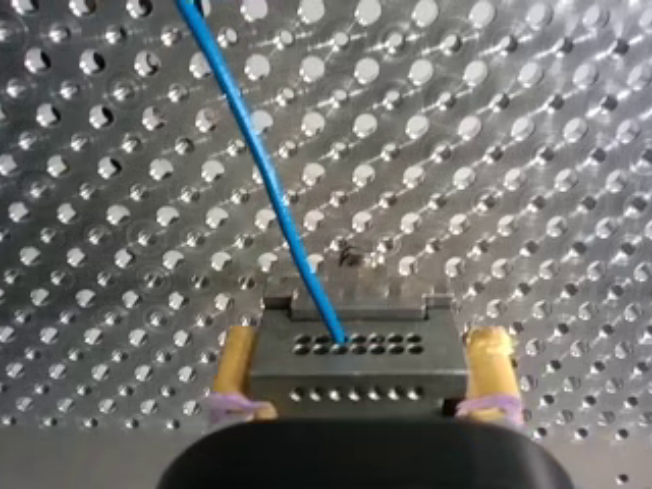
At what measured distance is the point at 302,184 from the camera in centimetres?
24.6

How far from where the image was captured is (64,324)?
0.28 metres

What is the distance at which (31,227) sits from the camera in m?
0.26

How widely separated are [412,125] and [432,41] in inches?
1.20

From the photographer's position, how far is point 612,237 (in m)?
0.25

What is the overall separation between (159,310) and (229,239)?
0.159 ft

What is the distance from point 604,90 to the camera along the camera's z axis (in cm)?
22.4

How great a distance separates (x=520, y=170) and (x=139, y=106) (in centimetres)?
14.8

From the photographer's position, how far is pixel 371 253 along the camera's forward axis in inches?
10.12

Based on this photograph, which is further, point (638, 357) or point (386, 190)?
point (638, 357)

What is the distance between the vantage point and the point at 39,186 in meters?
0.25

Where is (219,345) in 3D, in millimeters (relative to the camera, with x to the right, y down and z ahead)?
(-48, 46, 280)

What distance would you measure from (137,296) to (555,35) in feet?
0.65

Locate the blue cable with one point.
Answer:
[265, 172]

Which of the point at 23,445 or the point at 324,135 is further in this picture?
the point at 23,445

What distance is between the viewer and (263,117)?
0.771ft

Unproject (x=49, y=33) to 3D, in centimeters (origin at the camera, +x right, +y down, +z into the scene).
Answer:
(-9.8, -7.5, 22.7)

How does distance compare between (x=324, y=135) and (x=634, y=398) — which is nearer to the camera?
(x=324, y=135)
